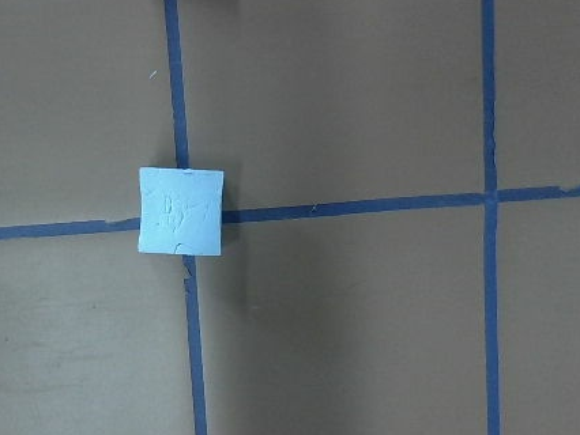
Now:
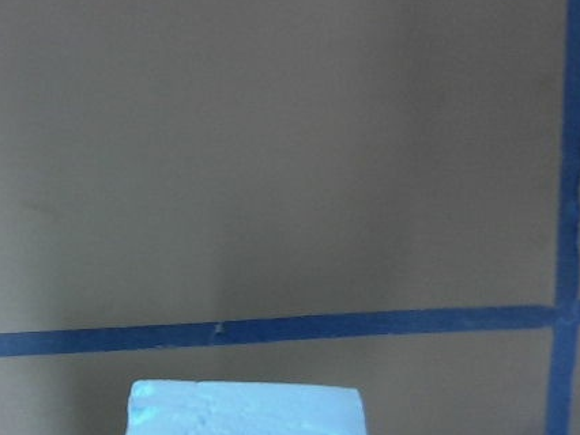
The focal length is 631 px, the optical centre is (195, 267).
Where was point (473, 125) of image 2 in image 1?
[439, 102]
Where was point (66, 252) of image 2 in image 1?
[234, 171]
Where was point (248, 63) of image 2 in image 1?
[326, 73]
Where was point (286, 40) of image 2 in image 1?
[345, 61]
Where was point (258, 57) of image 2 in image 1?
[331, 71]
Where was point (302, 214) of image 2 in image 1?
[355, 149]
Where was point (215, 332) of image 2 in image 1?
[312, 210]
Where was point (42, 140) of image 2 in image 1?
[223, 115]
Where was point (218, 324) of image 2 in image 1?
[314, 205]
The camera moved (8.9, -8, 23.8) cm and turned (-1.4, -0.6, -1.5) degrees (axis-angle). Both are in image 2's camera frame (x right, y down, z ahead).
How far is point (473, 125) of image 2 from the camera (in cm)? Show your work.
In image 1: (439, 102)
Lens distortion: small
Corrected for the turn = (439, 102) rotated by (1.4, 0.6, 1.5) degrees = (453, 91)
Parallax in y = 91 - 125 = -34 px
Pixels from centre = 91 - 267 = -176 px
Depth = (focal length × move down - pixels from centre × move ahead) / parallax = (631 × (-8) - (-176) × 23.8) / (-34) = (-5048 - (-4188.8)) / (-34) = -859.2 / (-34) = 25.3 cm
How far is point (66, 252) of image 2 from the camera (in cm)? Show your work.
In image 1: (234, 171)
Lens distortion: small
Corrected for the turn = (234, 171) rotated by (1.4, 0.6, 1.5) degrees = (244, 156)
Parallax in x = 244 - 66 = 178 px
Pixels from centre = 244 - 195 = 49 px
Depth = (focal length × move right - pixels from centre × move ahead) / parallax = (631 × 8.9 - 49 × 23.8) / 178 = (5615.9 - 1166.2) / 178 = 4449.7 / 178 = 25.0 cm
